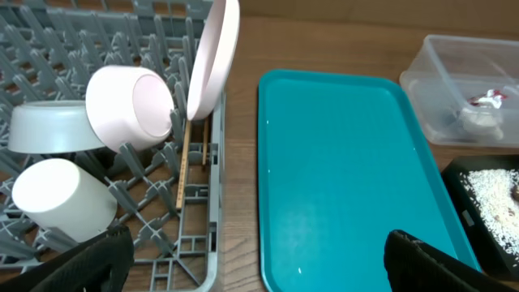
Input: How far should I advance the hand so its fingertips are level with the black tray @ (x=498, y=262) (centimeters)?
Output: About 17.9 cm
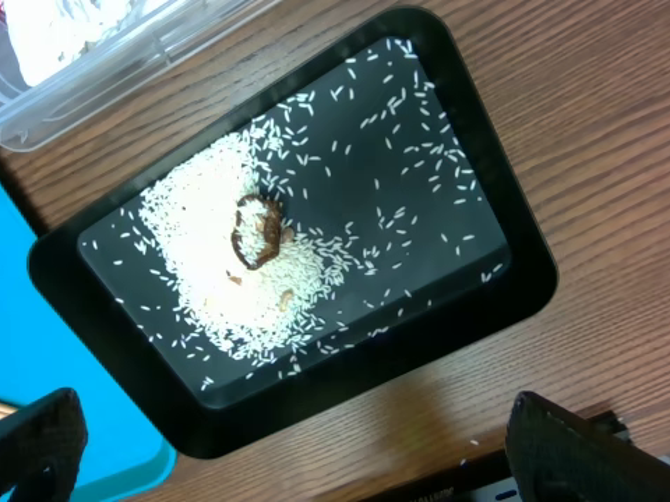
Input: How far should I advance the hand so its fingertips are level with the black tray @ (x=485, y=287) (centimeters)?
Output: About 18.9 cm
